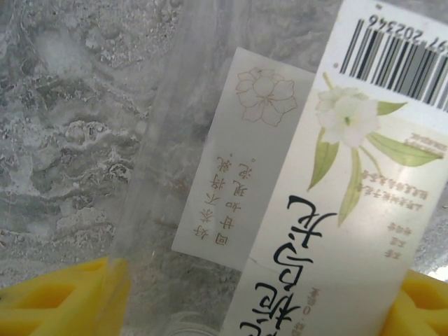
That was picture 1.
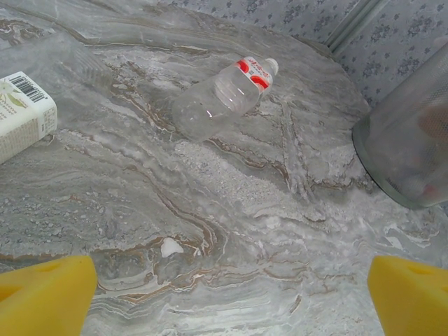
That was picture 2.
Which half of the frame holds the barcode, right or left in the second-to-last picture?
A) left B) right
B

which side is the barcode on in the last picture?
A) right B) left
B

